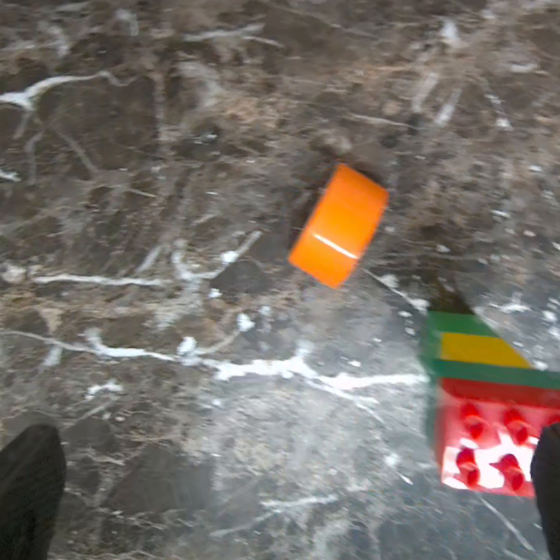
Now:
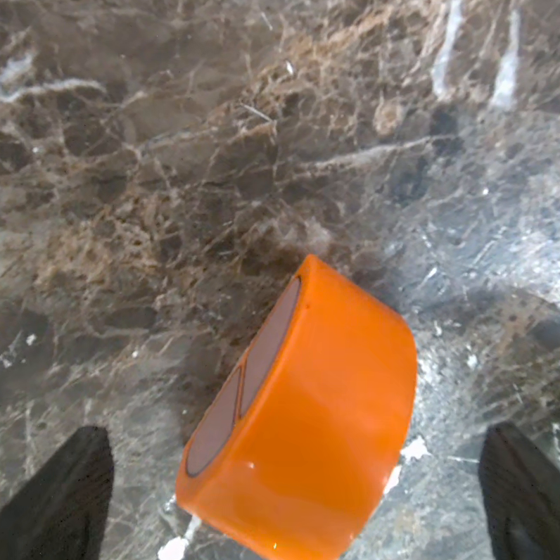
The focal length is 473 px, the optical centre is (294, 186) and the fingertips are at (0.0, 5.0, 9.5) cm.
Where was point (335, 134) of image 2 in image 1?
[367, 106]
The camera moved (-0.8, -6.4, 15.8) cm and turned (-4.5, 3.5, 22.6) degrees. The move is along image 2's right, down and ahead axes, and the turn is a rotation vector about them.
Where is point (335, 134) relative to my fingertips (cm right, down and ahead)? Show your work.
In image 1: (367, 106)
Lens distortion: small, but non-square pixels can throw off triangulation
Depth by eye ≈ 12.3 cm
Right of the camera = (x - centre x) × depth / focal length = (335 - 294) × 12.3 / 473 = 1.1 cm
Down from the camera = (y - centre y) × depth / focal length = (134 - 186) × 12.3 / 473 = -1.4 cm
From the fingertips = (right, down, depth) - fingertips = (1.1, -1.4, 12.3) - (0.0, 5.0, 9.5) = (1.1, -6.4, 2.8) cm
Would the fingertips close on that exact spot? no
